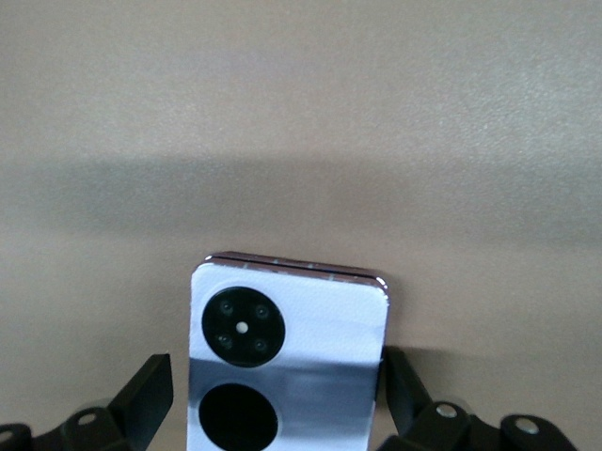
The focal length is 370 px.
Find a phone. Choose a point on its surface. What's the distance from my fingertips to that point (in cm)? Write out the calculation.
Where the fingertips would meet: at (279, 359), depth ~ 16.4 cm
Phone: at (287, 333), depth ~ 13.1 cm
Ahead = object depth - fingertip depth = 13.1 - 16.4 = -3.3 cm
Right of the fingertips ~ 0.5 cm
Down from the fingertips ~ -2.1 cm
Straight-line distance = sqrt(ahead**2 + right**2 + down**2) = sqrt((-3.3)**2 + 0.5**2 + (-2.1)**2) = 3.9 cm
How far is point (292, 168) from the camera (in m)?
0.137
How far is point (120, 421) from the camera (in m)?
0.111
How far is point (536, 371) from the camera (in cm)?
13.7
